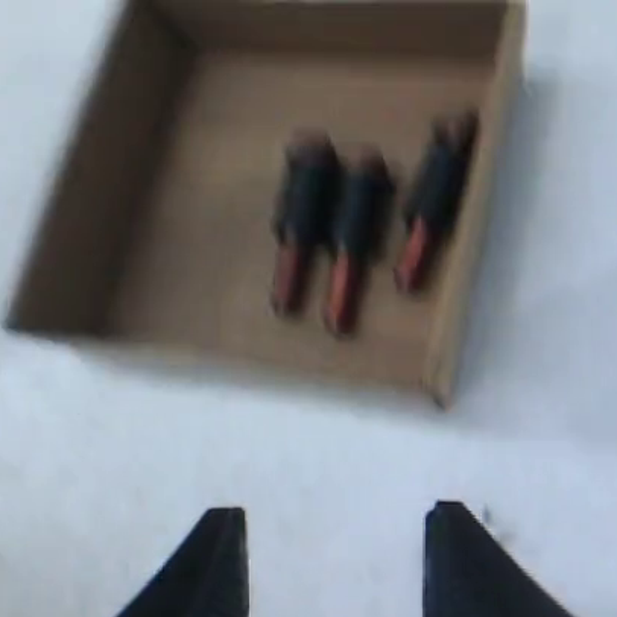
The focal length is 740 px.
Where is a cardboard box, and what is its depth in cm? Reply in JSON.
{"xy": [157, 249], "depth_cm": 34.0}
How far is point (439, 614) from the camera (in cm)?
10.5
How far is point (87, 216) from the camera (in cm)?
33.2
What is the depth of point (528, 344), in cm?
28.6
